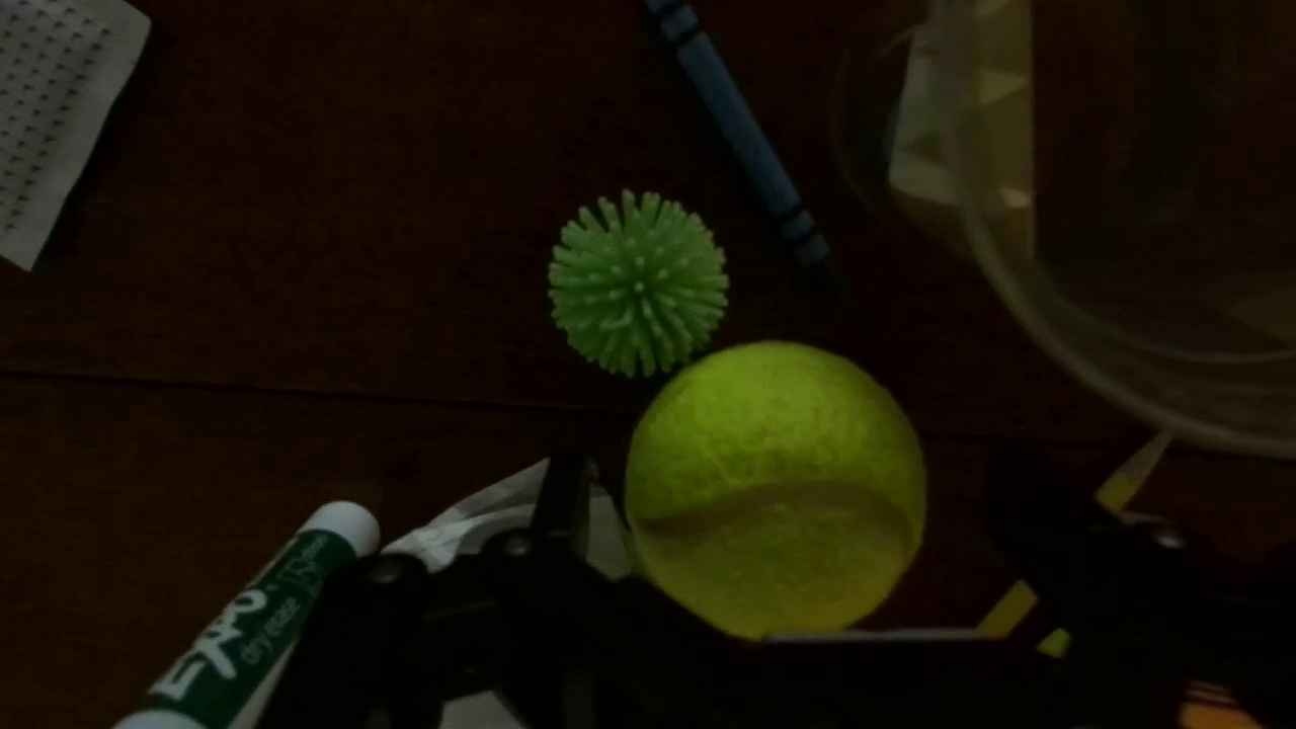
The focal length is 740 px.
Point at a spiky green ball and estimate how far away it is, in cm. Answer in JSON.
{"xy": [639, 285], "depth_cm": 15.8}
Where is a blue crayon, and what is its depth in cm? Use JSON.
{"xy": [743, 143], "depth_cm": 17.0}
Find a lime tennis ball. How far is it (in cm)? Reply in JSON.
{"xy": [781, 434], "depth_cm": 13.7}
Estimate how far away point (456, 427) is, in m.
0.189
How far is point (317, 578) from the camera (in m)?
0.159
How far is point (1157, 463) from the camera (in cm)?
20.4
